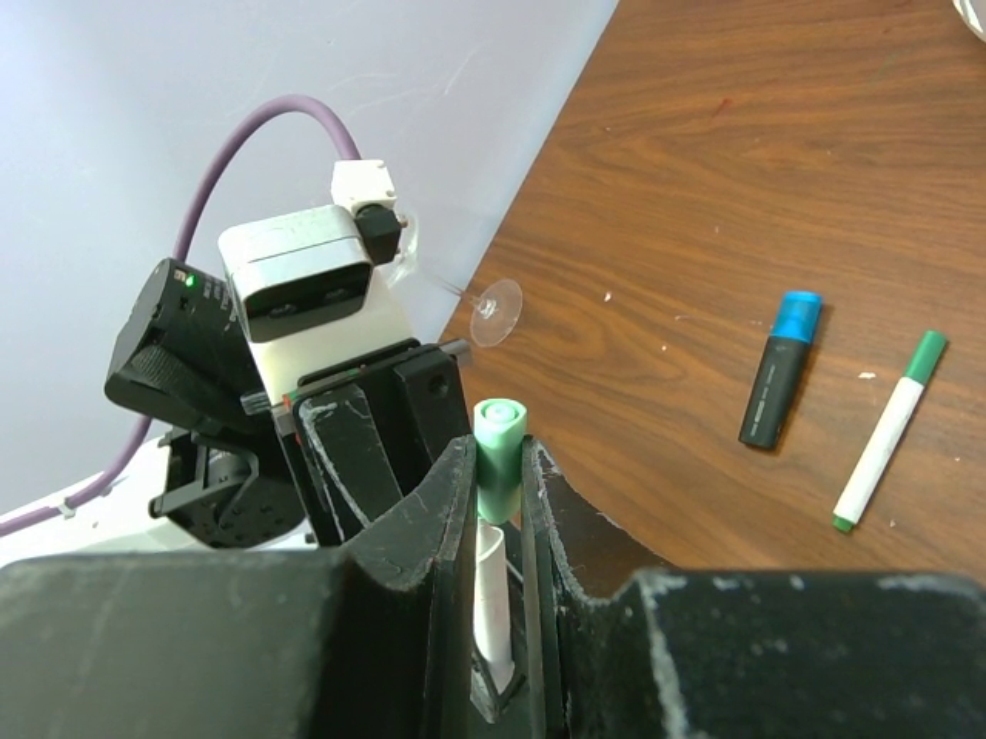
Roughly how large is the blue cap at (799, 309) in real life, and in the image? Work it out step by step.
Real size ≈ 3.1 cm
Opposite edges: (791, 337), (805, 291)
Size in the image = √((805 - 791)² + (337 - 291)²) = 48 px
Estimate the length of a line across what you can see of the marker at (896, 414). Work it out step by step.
Real size ≈ 12.2 cm
Opposite edges: (839, 528), (938, 333)
Size in the image = √((938 - 839)² + (528 - 333)²) = 219 px
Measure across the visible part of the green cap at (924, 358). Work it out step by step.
Real size ≈ 2.9 cm
Opposite edges: (915, 379), (937, 331)
Size in the image = √((937 - 915)² + (379 - 331)²) = 53 px
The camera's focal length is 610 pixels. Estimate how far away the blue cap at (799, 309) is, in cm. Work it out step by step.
Distance = focal length · real size / size in the image = 610 · 3.1 / 48 = 39.4 cm
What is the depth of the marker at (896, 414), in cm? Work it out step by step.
Distance = focal length · real size / size in the image = 610 · 12.2 / 219 = 34.0 cm
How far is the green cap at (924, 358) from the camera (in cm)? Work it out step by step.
Distance = focal length · real size / size in the image = 610 · 2.9 / 53 = 33.4 cm
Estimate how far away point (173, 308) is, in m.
0.248
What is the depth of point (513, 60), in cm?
68.5
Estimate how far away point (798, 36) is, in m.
0.486
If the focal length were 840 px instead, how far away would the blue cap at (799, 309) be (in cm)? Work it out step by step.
Distance = focal length · real size / size in the image = 840 · 3.1 / 48 = 54.2 cm
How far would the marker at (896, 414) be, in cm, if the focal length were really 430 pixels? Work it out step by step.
Distance = focal length · real size / size in the image = 430 · 12.2 / 219 = 24.0 cm
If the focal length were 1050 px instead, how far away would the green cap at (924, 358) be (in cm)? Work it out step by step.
Distance = focal length · real size / size in the image = 1050 · 2.9 / 53 = 57.5 cm
